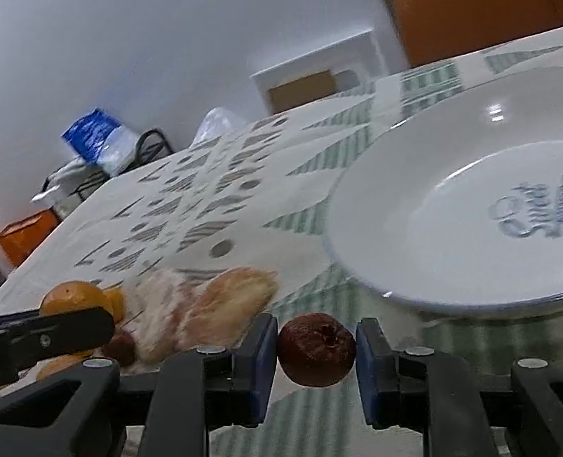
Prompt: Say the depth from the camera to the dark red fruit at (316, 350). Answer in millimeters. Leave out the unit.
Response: 125

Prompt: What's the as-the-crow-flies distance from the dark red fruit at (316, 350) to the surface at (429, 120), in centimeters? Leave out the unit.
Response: 23.7

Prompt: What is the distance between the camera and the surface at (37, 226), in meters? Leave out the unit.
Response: 2.386

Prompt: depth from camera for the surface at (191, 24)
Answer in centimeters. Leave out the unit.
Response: 179.1

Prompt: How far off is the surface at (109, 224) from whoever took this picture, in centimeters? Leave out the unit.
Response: 54.7

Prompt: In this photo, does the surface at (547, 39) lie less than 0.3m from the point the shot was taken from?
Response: No.

